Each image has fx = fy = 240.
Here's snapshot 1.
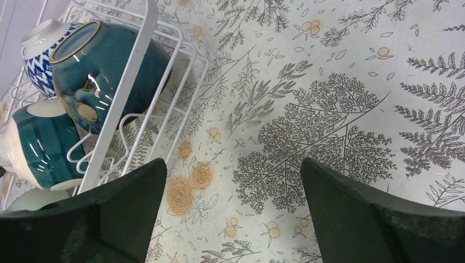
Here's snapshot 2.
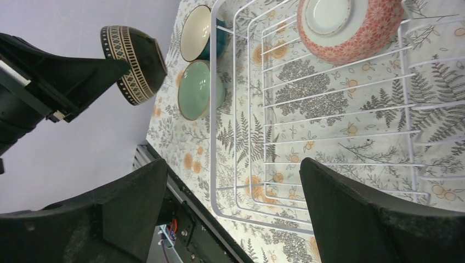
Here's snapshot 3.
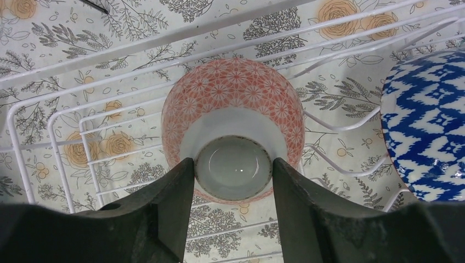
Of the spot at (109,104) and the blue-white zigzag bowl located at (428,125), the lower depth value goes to the blue-white zigzag bowl located at (428,125).
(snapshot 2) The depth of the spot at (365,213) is 75 millimeters.
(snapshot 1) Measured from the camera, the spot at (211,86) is 275 millimeters away.
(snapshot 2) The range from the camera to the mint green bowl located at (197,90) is 502 millimeters.
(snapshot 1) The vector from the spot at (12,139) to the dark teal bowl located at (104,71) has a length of 142 millimeters.
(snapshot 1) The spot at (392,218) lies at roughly 64 millimeters from the camera.
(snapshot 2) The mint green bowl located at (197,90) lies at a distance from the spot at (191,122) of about 100 millimeters.
